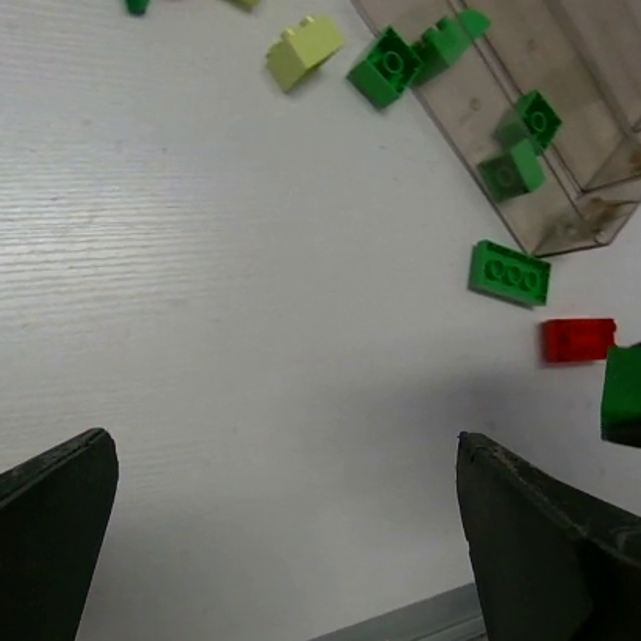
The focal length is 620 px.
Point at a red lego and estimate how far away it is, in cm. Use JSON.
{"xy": [579, 336], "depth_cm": 44.5}
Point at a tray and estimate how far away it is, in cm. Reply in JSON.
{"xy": [630, 89], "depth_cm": 49.9}
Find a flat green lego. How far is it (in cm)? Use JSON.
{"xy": [508, 272], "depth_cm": 42.5}
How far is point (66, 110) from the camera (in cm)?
31.0
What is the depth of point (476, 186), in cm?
42.7
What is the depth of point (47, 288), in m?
0.306
